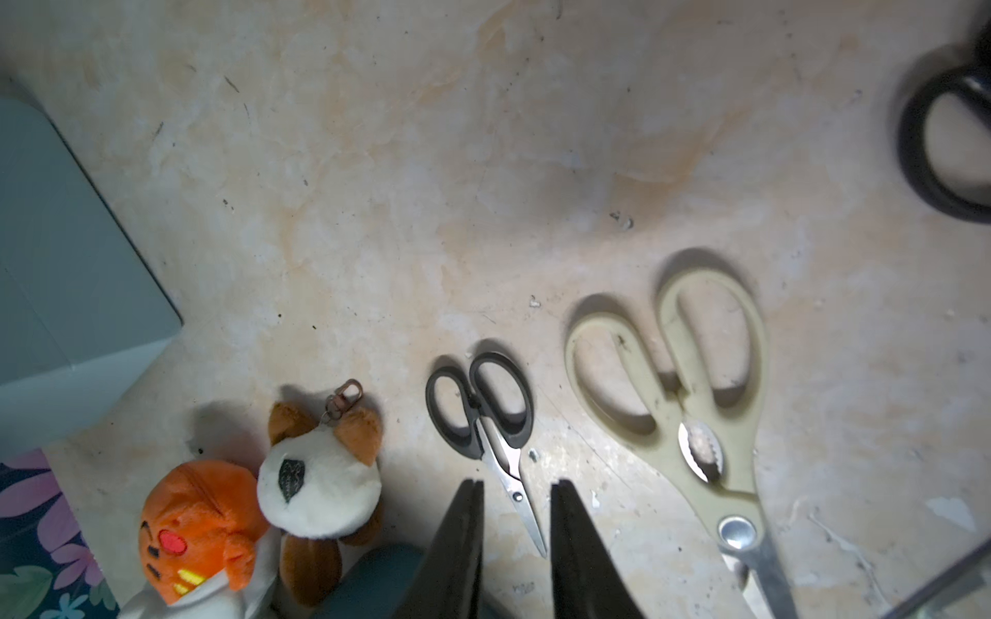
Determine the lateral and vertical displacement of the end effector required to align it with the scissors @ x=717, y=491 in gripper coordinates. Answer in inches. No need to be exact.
right: 4 inches, down: 2 inches
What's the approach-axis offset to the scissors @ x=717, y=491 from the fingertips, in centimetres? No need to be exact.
about 5 centimetres
